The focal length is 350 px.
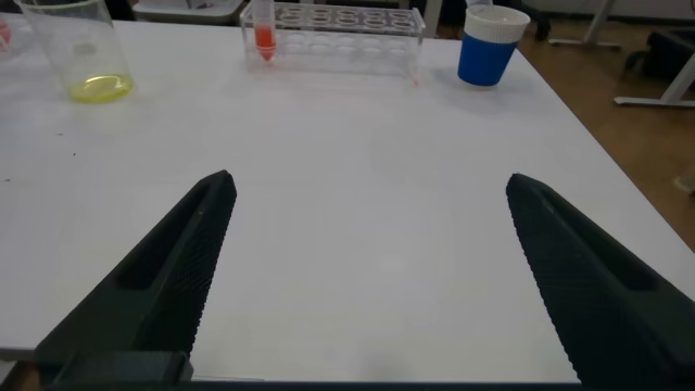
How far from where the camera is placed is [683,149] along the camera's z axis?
1724 millimetres

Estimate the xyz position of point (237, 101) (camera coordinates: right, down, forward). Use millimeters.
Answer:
(-133, -121, 436)

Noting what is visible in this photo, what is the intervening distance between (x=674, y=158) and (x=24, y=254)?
7.577 feet

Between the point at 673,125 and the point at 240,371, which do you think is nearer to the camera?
the point at 240,371

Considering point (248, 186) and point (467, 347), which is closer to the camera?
point (467, 347)

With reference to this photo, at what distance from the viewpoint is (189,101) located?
43.0 cm

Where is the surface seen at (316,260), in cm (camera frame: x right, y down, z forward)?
(-2.2, 4.7, 27.2)

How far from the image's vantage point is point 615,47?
8.873ft

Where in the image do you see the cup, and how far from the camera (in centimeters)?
(490, 43), 43.6 centimeters

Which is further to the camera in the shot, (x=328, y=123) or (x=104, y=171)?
(x=328, y=123)

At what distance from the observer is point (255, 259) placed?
270 millimetres

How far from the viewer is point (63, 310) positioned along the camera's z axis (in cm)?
23.2

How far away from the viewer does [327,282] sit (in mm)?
258

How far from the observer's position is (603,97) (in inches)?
82.00

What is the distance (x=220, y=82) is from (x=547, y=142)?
416mm

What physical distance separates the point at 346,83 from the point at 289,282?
32.0cm

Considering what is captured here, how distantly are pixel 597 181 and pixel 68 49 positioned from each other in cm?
57.2

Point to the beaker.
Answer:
(75, 54)

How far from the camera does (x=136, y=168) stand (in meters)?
0.338
